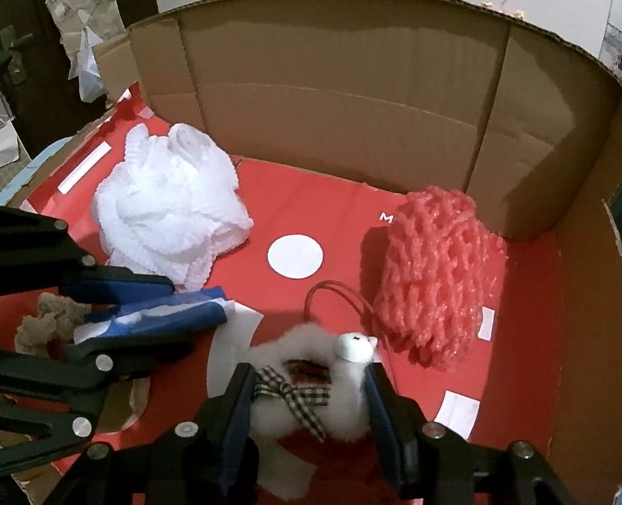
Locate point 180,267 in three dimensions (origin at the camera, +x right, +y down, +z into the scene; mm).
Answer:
(-65, 6, 146)

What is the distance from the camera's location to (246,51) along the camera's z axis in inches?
6.84

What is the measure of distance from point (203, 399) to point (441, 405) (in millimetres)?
112

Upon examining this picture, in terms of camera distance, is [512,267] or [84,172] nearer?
[512,267]

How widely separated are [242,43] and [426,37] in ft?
0.377

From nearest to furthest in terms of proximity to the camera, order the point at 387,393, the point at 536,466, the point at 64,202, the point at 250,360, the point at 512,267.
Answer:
the point at 536,466, the point at 387,393, the point at 250,360, the point at 512,267, the point at 64,202

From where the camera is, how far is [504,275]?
0.548ft

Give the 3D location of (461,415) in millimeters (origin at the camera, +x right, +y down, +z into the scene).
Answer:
(71, 74, 119)

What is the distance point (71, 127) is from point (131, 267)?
1.272 meters

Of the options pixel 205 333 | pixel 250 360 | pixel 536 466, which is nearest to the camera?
pixel 536 466

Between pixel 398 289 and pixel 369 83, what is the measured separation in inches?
4.68

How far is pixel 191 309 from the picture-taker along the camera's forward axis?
13.4 cm

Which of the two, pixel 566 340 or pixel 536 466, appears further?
pixel 566 340

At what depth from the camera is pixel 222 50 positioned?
0.178 meters

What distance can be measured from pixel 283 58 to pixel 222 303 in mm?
152

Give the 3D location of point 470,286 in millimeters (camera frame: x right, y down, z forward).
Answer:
(64, 12, 114)

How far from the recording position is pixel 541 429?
0.291 feet

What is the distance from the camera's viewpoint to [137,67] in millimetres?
211

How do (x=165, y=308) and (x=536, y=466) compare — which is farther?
(x=165, y=308)

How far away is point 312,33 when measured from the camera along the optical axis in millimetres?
149

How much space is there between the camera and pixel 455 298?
112mm

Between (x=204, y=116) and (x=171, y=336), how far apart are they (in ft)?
0.621

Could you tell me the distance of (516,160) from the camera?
0.475 ft
